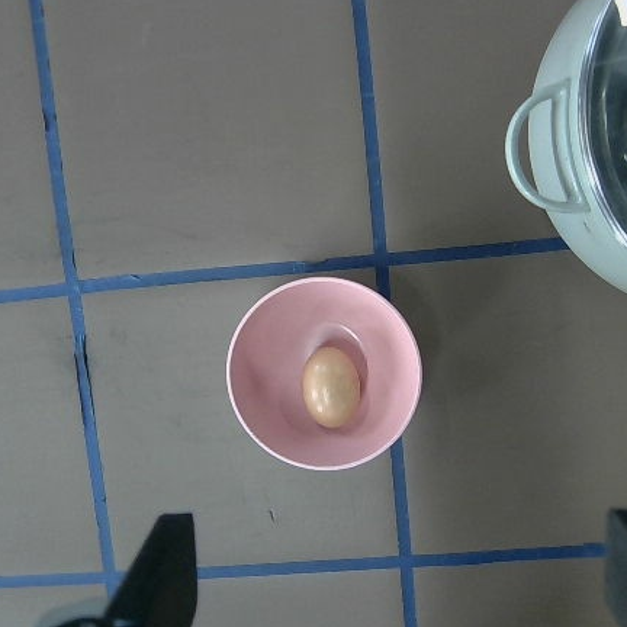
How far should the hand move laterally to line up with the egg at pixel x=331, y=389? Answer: 0.8in left
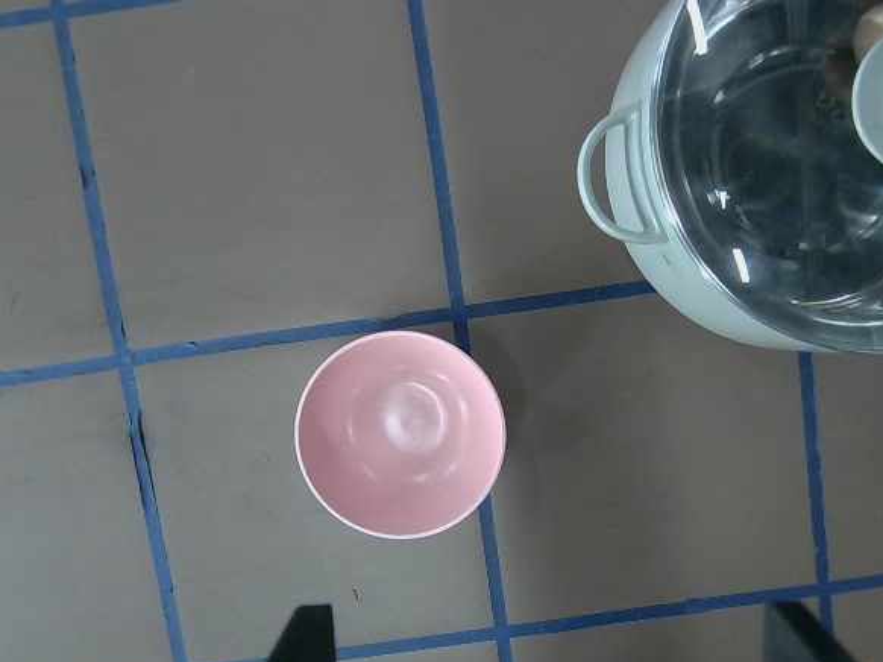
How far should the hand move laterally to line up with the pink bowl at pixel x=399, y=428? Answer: 3.0in left
